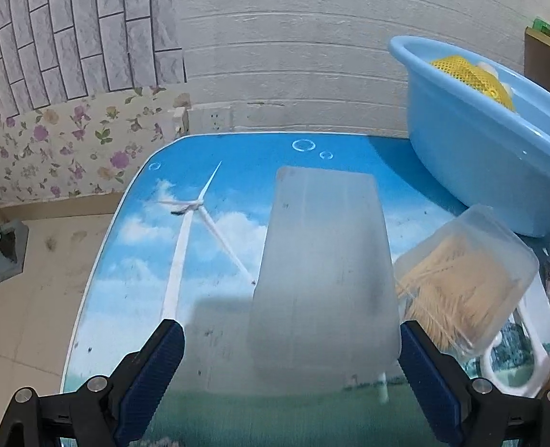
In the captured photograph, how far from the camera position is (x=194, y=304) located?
143mm

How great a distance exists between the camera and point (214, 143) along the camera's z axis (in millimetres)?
247

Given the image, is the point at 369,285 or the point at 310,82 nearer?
the point at 369,285

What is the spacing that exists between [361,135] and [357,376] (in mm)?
213

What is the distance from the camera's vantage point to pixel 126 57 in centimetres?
56.1

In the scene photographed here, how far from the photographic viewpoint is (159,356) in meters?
0.085

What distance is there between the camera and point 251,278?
15.4cm

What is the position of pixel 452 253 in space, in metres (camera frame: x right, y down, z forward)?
(0.103, 0.016, 0.148)

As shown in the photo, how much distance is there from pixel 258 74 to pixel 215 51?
117mm

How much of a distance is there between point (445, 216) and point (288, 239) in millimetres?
130

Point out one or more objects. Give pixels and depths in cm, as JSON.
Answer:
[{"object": "frosted translucent rectangular plastic lid", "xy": [325, 267], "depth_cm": 11.8}, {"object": "light blue plastic basin", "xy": [516, 152], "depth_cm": 11.8}, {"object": "picture-printed table", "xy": [239, 439], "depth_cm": 9.7}]

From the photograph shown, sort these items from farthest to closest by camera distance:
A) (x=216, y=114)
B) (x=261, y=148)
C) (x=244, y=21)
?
(x=216, y=114) → (x=244, y=21) → (x=261, y=148)

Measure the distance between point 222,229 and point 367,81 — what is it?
634mm

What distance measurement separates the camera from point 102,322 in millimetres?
133

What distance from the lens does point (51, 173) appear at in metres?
0.791

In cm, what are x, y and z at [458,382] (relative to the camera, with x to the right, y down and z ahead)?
(5.1, 4.4, 6.2)

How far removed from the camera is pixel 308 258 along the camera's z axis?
122mm

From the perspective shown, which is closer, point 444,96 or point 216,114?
point 444,96
